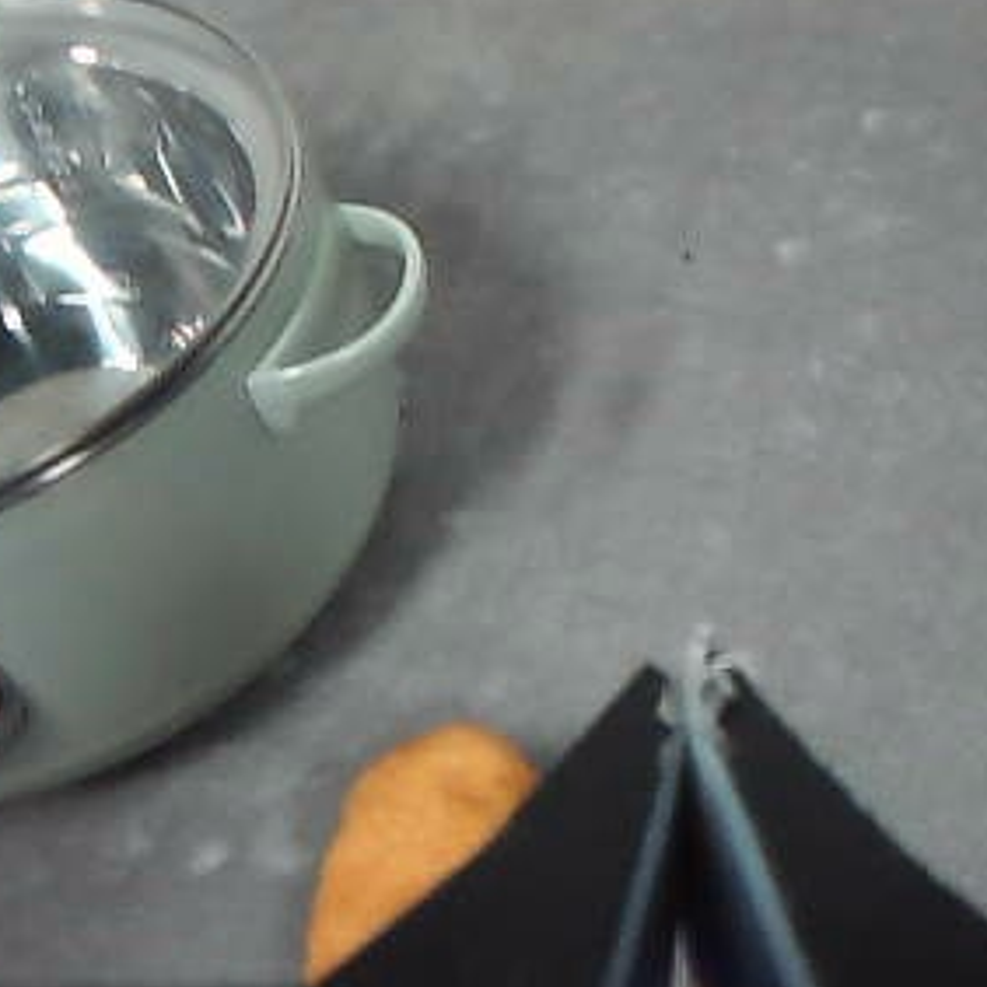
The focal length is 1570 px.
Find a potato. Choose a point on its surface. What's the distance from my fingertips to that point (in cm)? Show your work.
Where the fingertips would meet: at (701, 698), depth: about 13.4 cm
Potato: at (414, 841), depth: about 40.1 cm
Ahead = object depth - fingertip depth = 40.1 - 13.4 = 26.7 cm
Right of the fingertips: about -7.3 cm
Down from the fingertips: about 8.8 cm
Total distance = sqrt(ahead^2 + right^2 + down^2) = sqrt(26.7^2 + (-7.3)^2 + 8.8^2) = 29.0 cm
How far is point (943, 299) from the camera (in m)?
0.585
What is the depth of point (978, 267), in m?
0.594
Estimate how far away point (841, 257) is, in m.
0.604
